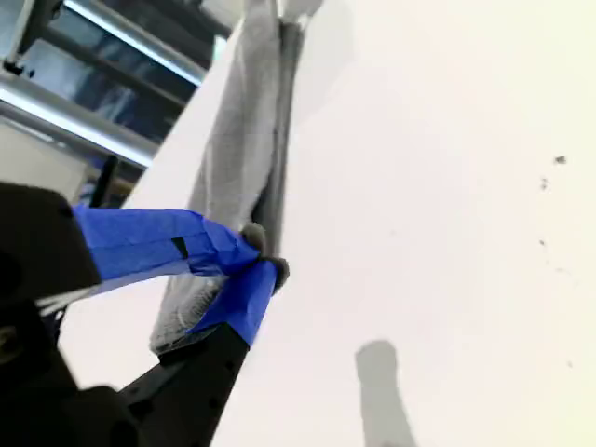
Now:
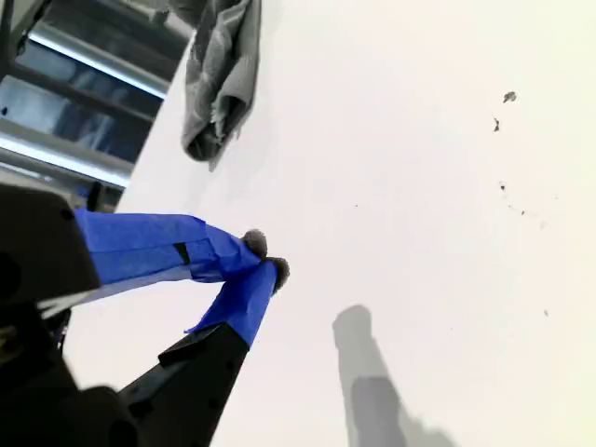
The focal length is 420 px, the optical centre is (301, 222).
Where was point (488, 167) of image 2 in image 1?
[530, 221]
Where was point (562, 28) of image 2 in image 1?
out of view
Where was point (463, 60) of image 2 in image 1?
[516, 109]
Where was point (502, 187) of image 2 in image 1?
[542, 244]
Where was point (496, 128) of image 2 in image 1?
[543, 185]
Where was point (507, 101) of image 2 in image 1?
[557, 160]
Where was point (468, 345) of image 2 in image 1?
[490, 392]
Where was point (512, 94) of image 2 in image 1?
[563, 154]
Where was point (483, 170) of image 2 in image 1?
[525, 224]
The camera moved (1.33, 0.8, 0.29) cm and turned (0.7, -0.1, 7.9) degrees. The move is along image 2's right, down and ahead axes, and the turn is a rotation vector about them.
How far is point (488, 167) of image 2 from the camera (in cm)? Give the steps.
In image 1: (530, 221)
Lens distortion: small
Without the rotation = (530, 221) rotated by (-0.7, 0.1, -7.9) degrees = (529, 195)
Disparity in x = 529 − 488 = 41 px
Pixels from centre = 529 − 301 = 228 px
Depth = (focal length × move right − pixels from centre × move ahead) ÷ disparity = (420 × 1.33 − 228 × 0.29) ÷ 41 = (558.6 − 66.12) ÷ 41 = 492.48 ÷ 41 = 12.0 cm
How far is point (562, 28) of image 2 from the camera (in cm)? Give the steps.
In image 1: out of view, so can't triangulate
Depth ≈ 11.4 cm
